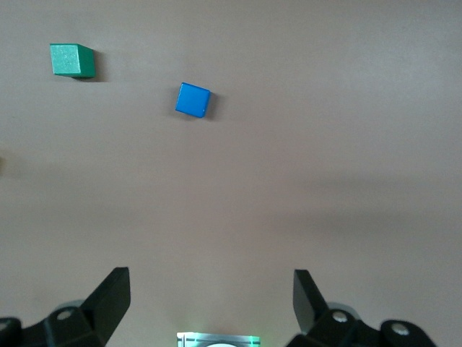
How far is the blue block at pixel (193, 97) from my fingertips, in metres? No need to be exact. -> 0.38 m.
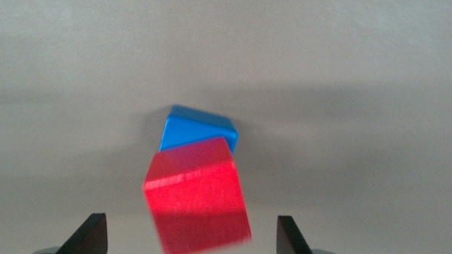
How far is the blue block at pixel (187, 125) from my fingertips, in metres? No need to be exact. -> 0.06 m.
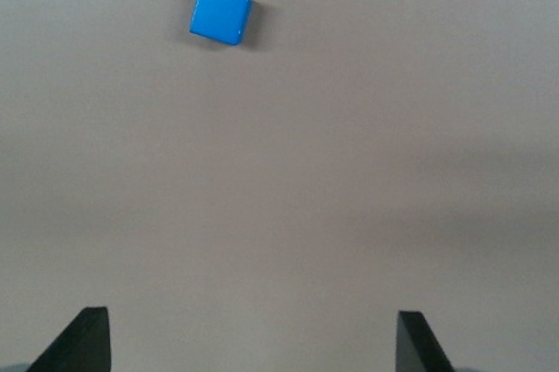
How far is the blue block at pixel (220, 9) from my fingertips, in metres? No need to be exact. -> 0.38 m.
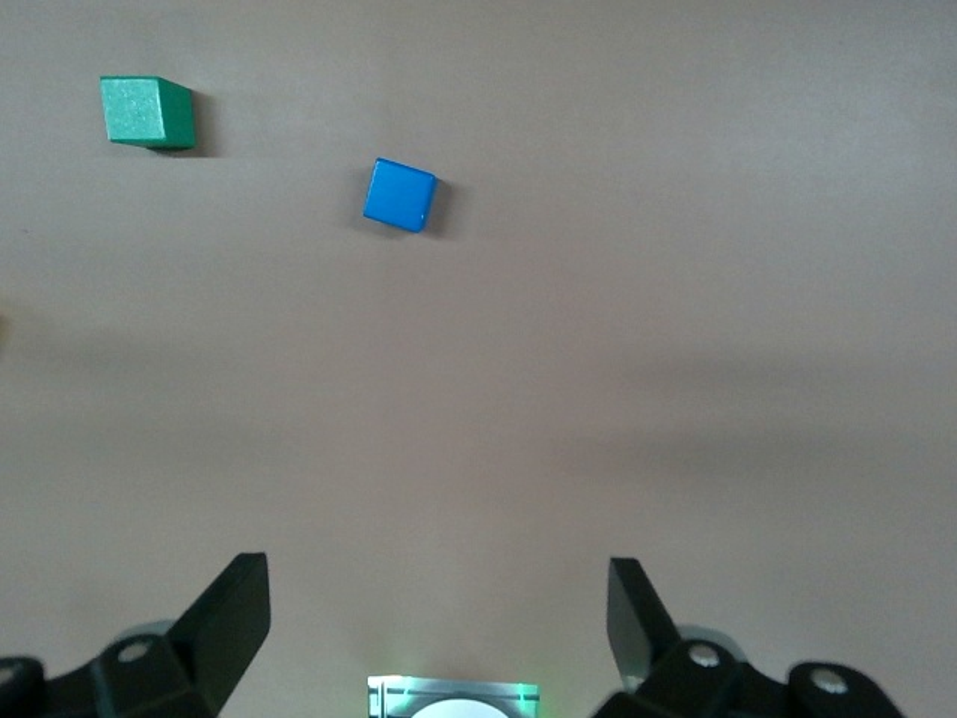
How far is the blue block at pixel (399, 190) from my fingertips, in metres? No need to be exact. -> 0.38 m.
